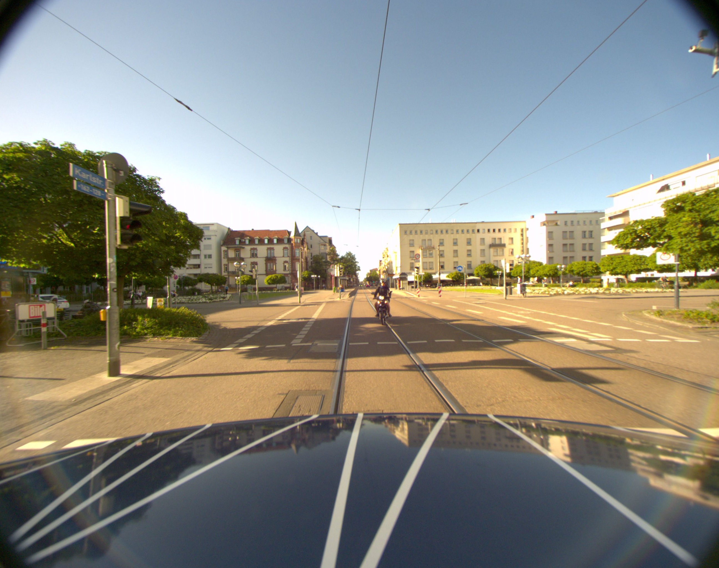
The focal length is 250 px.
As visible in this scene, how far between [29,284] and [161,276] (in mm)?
6856

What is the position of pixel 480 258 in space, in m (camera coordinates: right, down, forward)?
(34.18, -8.08, 72.27)

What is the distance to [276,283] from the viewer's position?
217 ft

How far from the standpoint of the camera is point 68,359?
5865mm

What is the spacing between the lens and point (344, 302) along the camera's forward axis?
2245cm

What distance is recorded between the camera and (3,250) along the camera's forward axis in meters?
7.22

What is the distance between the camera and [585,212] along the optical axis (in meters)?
64.4

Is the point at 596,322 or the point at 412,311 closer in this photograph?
the point at 596,322

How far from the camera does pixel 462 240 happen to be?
237 ft

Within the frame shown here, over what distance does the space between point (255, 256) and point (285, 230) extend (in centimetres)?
1225

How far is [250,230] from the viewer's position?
77274mm

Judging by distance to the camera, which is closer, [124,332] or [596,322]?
[124,332]

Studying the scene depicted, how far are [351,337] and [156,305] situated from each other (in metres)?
9.98

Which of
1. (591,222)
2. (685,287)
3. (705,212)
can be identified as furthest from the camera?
(591,222)

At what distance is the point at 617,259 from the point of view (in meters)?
34.3

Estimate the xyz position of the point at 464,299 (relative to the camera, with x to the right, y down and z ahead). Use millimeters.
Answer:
(9062, 1123, 22037)

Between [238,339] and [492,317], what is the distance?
10247 mm

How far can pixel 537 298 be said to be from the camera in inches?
860

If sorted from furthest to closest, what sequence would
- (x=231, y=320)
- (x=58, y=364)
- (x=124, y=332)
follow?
(x=231, y=320) → (x=124, y=332) → (x=58, y=364)

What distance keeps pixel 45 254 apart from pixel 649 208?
72799 mm

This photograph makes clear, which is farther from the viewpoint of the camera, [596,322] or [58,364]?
[596,322]

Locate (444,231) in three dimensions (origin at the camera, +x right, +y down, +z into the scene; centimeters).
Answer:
(2387, -1577, 7217)

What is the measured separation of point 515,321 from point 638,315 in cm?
562
